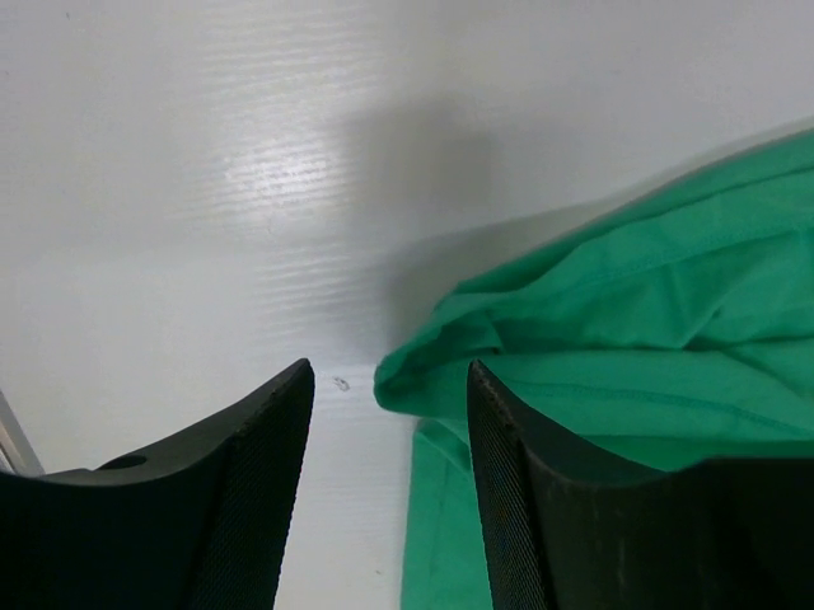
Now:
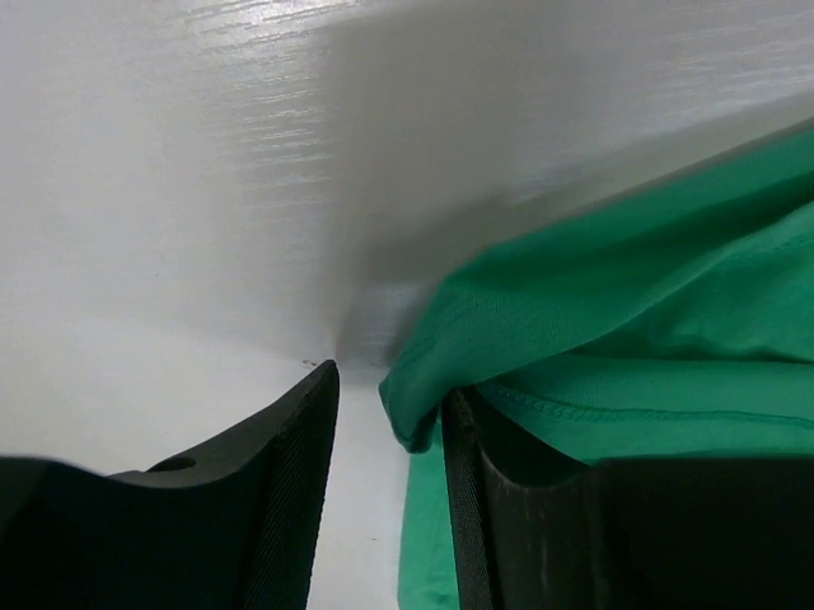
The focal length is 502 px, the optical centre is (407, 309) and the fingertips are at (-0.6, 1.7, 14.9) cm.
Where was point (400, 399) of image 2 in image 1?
[387, 393]
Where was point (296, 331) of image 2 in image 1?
[317, 346]
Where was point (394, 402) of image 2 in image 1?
[383, 397]
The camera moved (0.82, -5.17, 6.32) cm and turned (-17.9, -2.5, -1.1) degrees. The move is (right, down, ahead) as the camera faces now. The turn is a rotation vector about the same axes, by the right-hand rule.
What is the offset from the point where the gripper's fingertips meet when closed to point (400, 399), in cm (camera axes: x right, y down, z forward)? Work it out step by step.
Match in image 1: (387, 393)
Lens distortion: small
Without the rotation = (387, 393) rotated by (17.9, 2.5, 1.1) degrees = (409, 235)
Parallax in y = 235 − 399 = -164 px
Pixels from centre = 235 − 309 = -74 px
Depth = (focal length × move down − pixels from centre × move ahead) ÷ parallax = (502 × (-5.17) − (-74) × 6.32) ÷ (-164) = (-2595.34 − (-467.68)) ÷ (-164) = -2127.66 ÷ (-164) = 13.0 cm
Right of the camera = (x − centre x) × depth ÷ focal length = (400 − 407) × 13.0 ÷ 502 = -0.2 cm
Down from the camera = (y − centre y) × depth ÷ focal length = (399 − 309) × 13.0 ÷ 502 = 2.3 cm
Offset = (right, down, depth) − fingertips = (-0.2, 2.3, 13.0) − (-0.6, 1.7, 14.9) = (0.4, 0.6, -1.9) cm
Between the fingers? maybe
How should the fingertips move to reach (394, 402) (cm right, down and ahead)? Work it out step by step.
Match in image 1: (383, 397)
Lens distortion: small
Without the rotation = (383, 397) rotated by (17.9, 2.5, 1.1) degrees = (405, 239)
Parallax in y = 239 − 402 = -163 px
Pixels from centre = 239 − 309 = -70 px
Depth = (focal length × move down − pixels from centre × move ahead) ÷ parallax = (502 × (-5.17) − (-70) × 6.32) ÷ (-163) = (-2595.34 − (-442.4)) ÷ (-163) = -2152.94 ÷ (-163) = 13.2 cm
Right of the camera = (x − centre x) × depth ÷ focal length = (394 − 407) × 13.2 ÷ 502 = -0.3 cm
Down from the camera = (y − centre y) × depth ÷ focal length = (402 − 309) × 13.2 ÷ 502 = 2.4 cm
Offset = (right, down, depth) − fingertips = (-0.3, 2.4, 13.2) − (-0.6, 1.7, 14.9) = (0.3, 0.7, -1.7) cm
Between the fingers? yes
